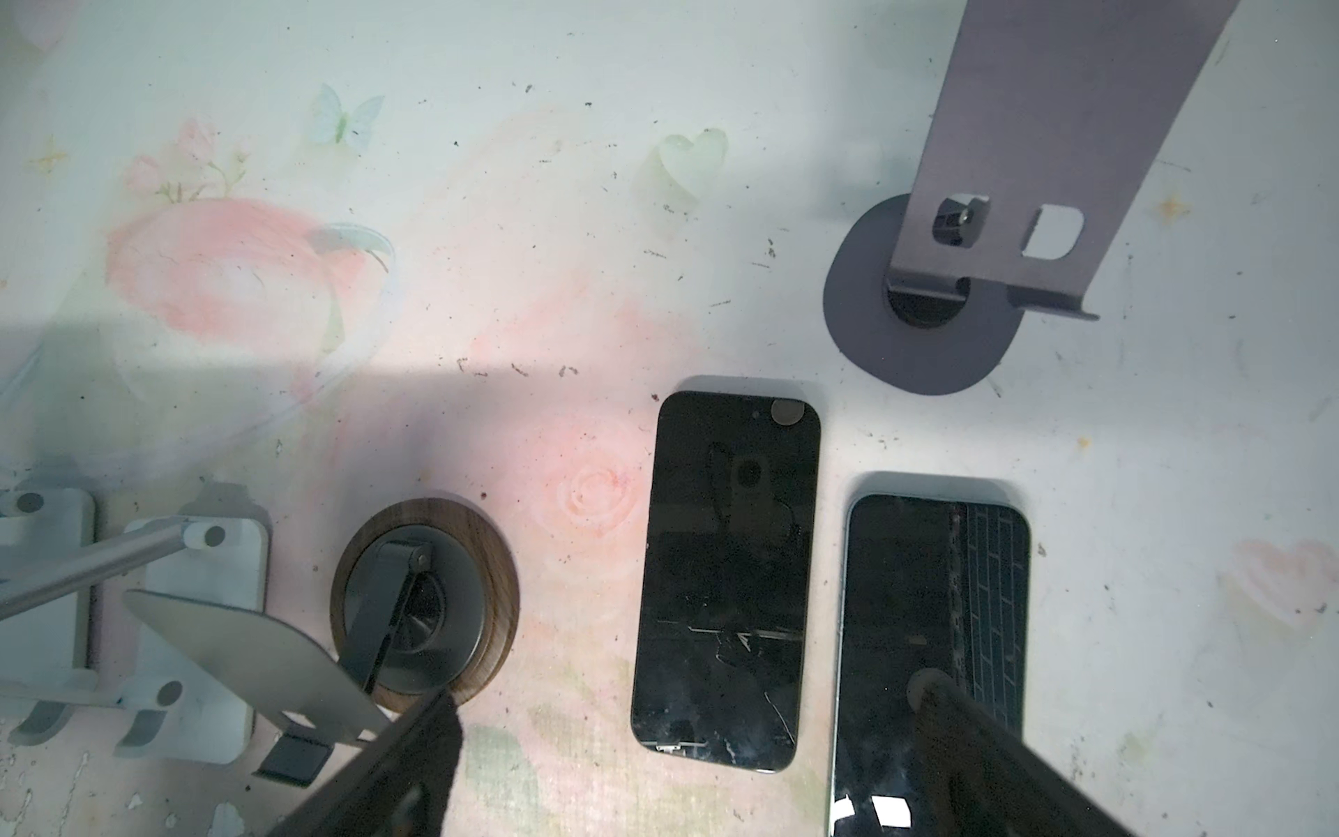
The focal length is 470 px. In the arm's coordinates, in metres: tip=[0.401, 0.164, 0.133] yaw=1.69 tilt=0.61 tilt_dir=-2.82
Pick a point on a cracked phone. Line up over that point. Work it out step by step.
Cracked phone: at (723, 580)
Going straight down, the gripper lands at: (713, 593)
Offset right in the image: about 0.005 m
Offset up in the image: about 0.005 m
Image right, in the arm's axes = (cos(yaw), sin(yaw)) = (cos(1.69), sin(1.69)) = (-0.119, 0.993)
Image up, in the arm's axes = (-sin(yaw), cos(yaw)) = (-0.993, -0.119)
Move = offset right * image right + offset up * image up = 0.005 * (-0.119, 0.993) + 0.005 * (-0.993, -0.119) = (-0.006, 0.004) m
Goal = tip + move = (0.401, 0.164) + (-0.006, 0.004) = (0.395, 0.168) m
Length of the move = sqrt((-0.006)^2 + 0.004^2) = 0.007 m
Already lined up (within 0.02 m)? 0.007 < 0.02, so yes
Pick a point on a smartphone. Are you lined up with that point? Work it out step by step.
Smartphone: at (943, 615)
Going straight down, the gripper lands at: (713, 593)
Offset right in the image: about 0.095 m
Offset up in the image: about -0.005 m
Image right, in the arm's axes = (cos(yaw), sin(yaw)) = (cos(1.69), sin(1.69)) = (-0.119, 0.993)
Image up, in the arm's axes = (-sin(yaw), cos(yaw)) = (-0.993, -0.119)
Move = offset right * image right + offset up * image up = 0.095 * (-0.119, 0.993) + (-0.005) * (-0.993, -0.119) = (-0.006, 0.095) m
Goal = tip + move = (0.401, 0.164) + (-0.006, 0.095) = (0.395, 0.259) m
Length of the move = sqrt((-0.006)^2 + 0.095^2) = 0.095 m
Lined up (within 0.02 m)? 0.095 >= 0.02, so no
